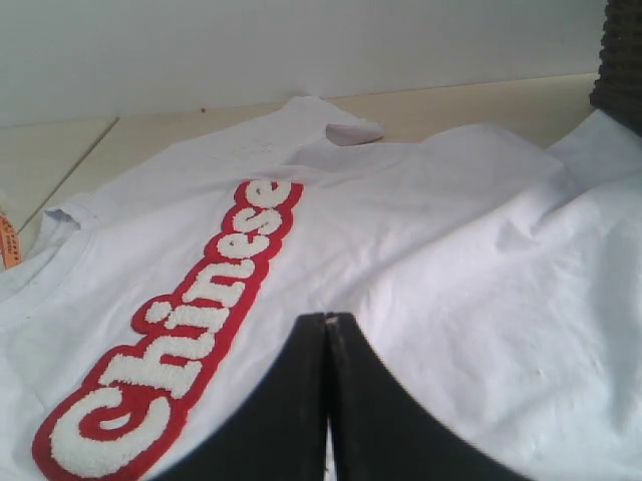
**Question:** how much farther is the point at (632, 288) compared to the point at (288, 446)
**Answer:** 24.1cm

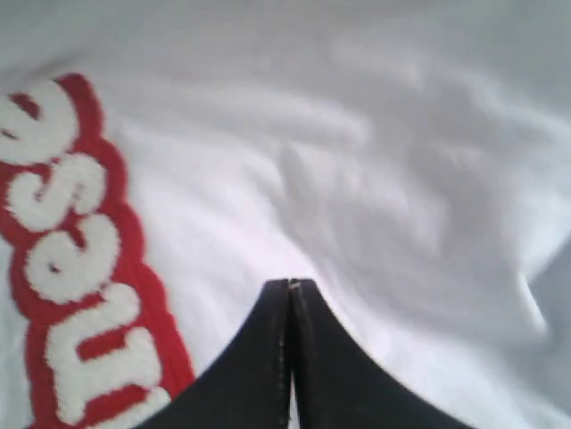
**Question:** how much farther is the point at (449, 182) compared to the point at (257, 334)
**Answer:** 15.9cm

